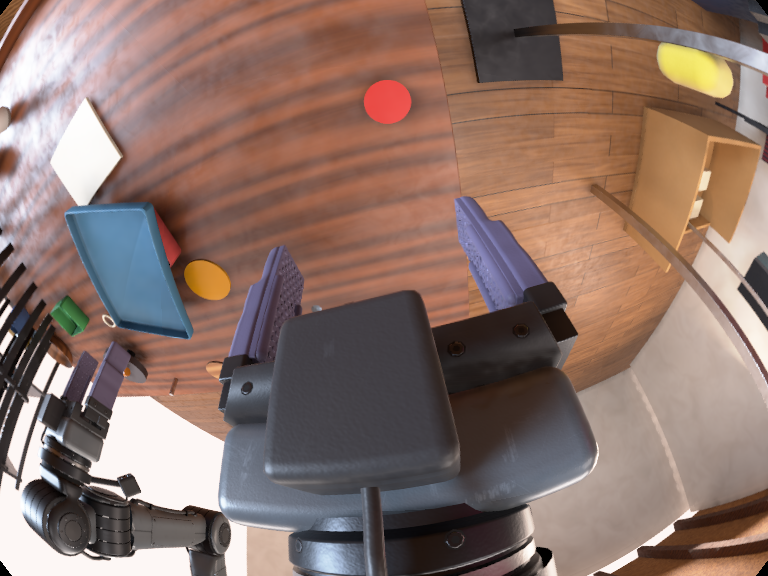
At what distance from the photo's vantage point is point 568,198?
4.358ft

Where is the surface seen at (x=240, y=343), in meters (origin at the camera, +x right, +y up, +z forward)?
(-0.057, -0.022, 0.102)

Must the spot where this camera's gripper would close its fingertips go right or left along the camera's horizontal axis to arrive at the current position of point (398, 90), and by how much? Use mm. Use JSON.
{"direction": "right", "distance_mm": 24}

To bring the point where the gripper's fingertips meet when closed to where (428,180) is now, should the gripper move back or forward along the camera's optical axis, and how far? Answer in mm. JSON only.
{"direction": "forward", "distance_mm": 238}

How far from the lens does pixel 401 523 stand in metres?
0.039

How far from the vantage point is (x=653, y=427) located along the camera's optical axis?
2625mm

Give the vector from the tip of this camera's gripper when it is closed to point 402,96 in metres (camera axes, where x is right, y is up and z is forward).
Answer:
(0.029, 0.217, 0.147)

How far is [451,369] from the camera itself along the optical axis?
0.065 metres

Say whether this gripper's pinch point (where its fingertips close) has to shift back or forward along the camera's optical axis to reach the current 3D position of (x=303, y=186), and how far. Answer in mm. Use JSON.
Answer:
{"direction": "forward", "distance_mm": 225}

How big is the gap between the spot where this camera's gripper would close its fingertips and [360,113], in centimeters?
25.9

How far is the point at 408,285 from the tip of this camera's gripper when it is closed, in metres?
0.380

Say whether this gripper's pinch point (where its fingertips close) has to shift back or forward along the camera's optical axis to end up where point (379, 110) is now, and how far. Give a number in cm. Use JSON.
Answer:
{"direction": "forward", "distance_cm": 15.8}

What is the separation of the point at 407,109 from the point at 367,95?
0.180 ft

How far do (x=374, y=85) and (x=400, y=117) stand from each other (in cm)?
5.5

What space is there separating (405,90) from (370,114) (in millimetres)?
55

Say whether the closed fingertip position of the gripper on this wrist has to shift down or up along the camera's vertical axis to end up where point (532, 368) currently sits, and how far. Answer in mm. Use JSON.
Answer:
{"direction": "down", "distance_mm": 46}

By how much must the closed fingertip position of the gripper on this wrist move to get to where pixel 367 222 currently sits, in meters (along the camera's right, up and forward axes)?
(-0.020, 0.076, 0.277)

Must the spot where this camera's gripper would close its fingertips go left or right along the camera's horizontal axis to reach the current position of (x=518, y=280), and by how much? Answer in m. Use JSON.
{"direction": "right", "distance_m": 0.052}

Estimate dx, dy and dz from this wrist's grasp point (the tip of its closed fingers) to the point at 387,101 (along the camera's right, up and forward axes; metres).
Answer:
(0.010, 0.210, 0.151)

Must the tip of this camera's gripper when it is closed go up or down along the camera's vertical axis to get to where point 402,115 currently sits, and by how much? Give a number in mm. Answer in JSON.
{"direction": "up", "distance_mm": 197}
